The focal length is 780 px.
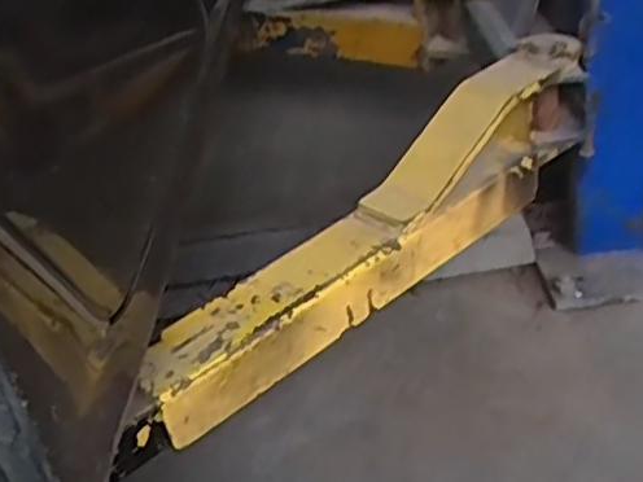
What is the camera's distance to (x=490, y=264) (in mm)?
1375

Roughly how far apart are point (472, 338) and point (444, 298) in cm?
10.4

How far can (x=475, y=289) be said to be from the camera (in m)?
1.314

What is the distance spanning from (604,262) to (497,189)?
38.0 centimetres

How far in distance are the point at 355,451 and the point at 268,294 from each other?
0.320m

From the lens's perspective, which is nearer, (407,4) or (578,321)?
(578,321)

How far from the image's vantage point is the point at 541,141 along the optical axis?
110.7cm

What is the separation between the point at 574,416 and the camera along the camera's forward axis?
106.4 cm

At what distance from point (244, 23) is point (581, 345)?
1127 millimetres

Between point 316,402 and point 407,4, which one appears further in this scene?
point 407,4

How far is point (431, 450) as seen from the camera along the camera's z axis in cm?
105.1

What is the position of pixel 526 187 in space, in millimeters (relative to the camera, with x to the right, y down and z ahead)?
(286, -75, 1086)

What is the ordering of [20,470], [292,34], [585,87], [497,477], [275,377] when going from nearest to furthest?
1. [20,470]
2. [275,377]
3. [497,477]
4. [585,87]
5. [292,34]

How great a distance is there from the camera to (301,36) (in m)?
1.742

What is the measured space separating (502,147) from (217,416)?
1.756ft

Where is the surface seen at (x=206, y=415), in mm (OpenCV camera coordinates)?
(-119, 181, 807)

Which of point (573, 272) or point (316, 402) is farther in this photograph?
point (573, 272)

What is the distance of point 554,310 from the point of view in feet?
4.123

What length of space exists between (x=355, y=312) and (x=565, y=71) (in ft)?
1.533

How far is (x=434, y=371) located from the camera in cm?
115.9

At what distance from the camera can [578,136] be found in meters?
1.142

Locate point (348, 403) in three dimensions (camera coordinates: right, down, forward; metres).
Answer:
(0.038, 0.235, 1.127)

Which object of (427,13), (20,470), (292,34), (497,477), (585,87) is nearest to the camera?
(20,470)
